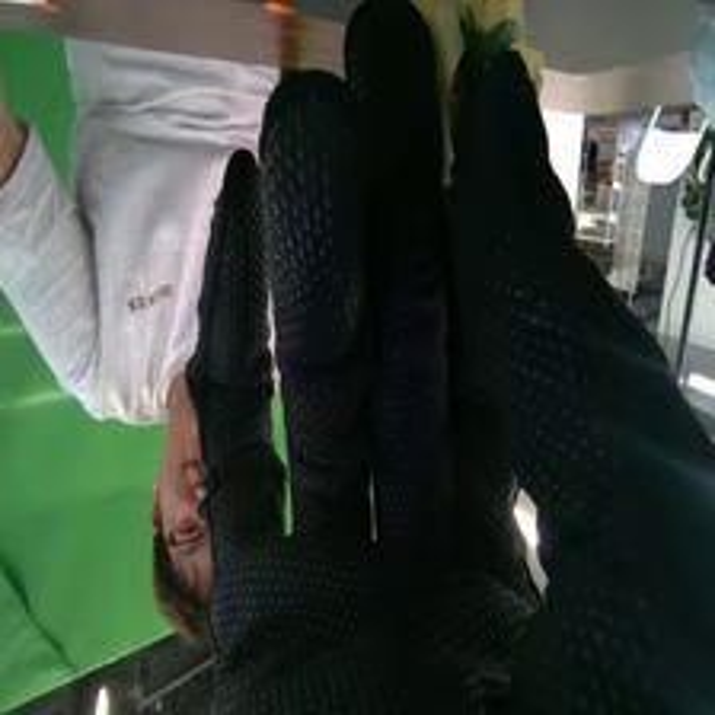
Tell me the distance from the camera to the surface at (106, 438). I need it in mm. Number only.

1017

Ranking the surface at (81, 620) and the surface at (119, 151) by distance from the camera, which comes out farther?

surface at (81, 620)

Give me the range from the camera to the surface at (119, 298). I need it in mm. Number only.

589

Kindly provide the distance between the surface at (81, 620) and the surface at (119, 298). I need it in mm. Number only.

797

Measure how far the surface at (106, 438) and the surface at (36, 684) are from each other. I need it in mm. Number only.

442

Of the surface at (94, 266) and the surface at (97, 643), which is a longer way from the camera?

surface at (97, 643)

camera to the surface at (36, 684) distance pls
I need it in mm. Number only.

1021

